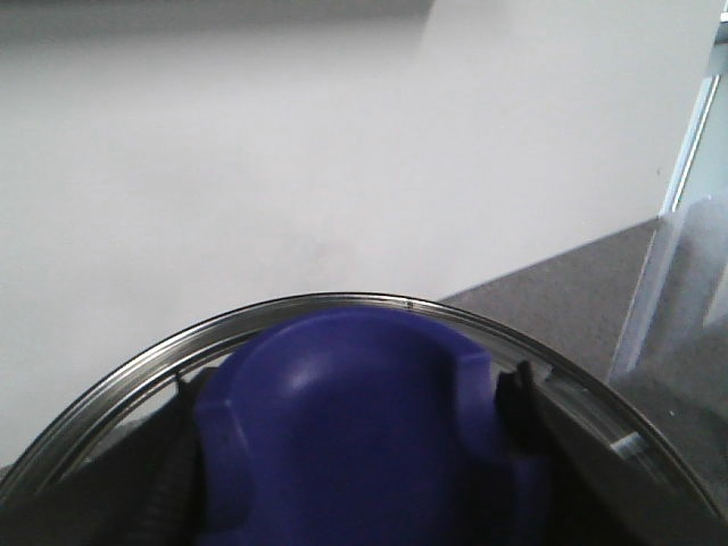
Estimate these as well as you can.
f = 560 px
Is the gap between the camera and the spot at (476,490) smaller than 4.3 centimetres?
no
the spot at (363,425) or the spot at (386,42) nearer to camera
spot at (363,425)
Which is further into the scene, the spot at (66,480) or the spot at (258,286)?
spot at (258,286)
Has the spot at (289,454) got more than 4 centimetres of space between it and the camera?
yes
